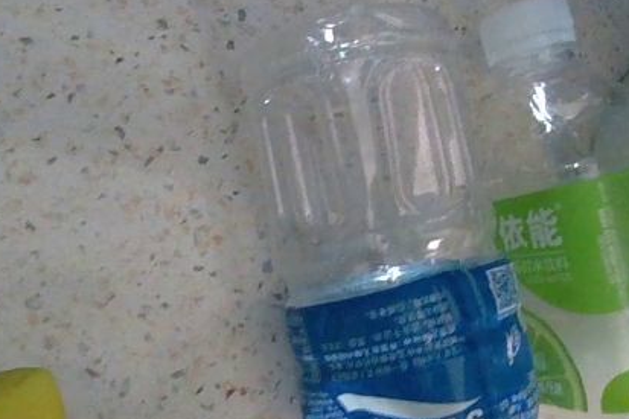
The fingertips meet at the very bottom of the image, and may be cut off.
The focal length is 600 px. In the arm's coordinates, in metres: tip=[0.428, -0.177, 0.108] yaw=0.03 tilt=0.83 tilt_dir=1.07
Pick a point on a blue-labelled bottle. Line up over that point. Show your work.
Blue-labelled bottle: at (410, 342)
Going straight down, the gripper lands at: (200, 362)
Error right in the picture ≈ 0.037 m
Error up in the picture ≈ 0.008 m
Picture right, in the arm's axes = (cos(yaw), sin(yaw)) = (cos(0.03), sin(0.03)) = (1.000, 0.030)
Picture up, in the arm's axes = (-sin(yaw), cos(yaw)) = (-0.030, 1.000)
Move = error right * picture right + error up * picture up = 0.037 * (1.000, 0.030) + 0.008 * (-0.030, 1.000) = (0.037, 0.009) m
Target = tip + move = (0.428, -0.177) + (0.037, 0.009) = (0.465, -0.168) m
Distance to move = sqrt(0.037^2 + 0.009^2) = 0.038 m
Lined up before the move (within 0.02 m)? 0.038 >= 0.02, so no
